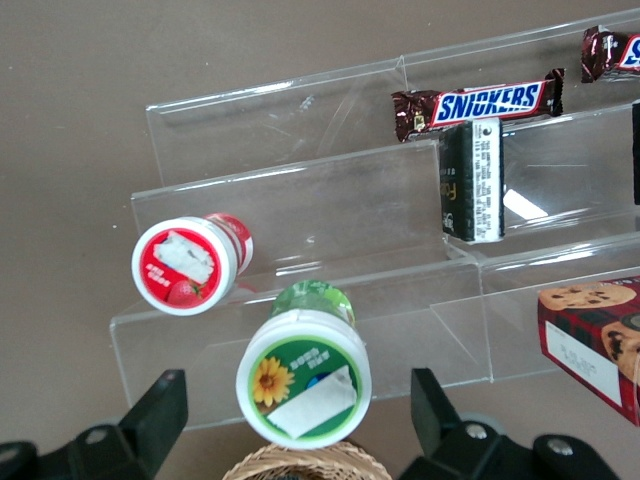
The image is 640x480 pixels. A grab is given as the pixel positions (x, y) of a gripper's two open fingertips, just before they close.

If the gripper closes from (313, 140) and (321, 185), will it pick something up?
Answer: Yes

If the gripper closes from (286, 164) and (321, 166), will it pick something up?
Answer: No

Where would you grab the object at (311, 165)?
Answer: [[297, 151], [303, 181]]

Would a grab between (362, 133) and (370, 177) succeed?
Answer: Yes

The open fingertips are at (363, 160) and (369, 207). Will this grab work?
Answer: No

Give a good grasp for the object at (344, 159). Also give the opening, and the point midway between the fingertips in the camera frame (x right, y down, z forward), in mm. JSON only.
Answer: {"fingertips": [[361, 145], [364, 167]], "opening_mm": 20, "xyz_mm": [36, -80, 367]}

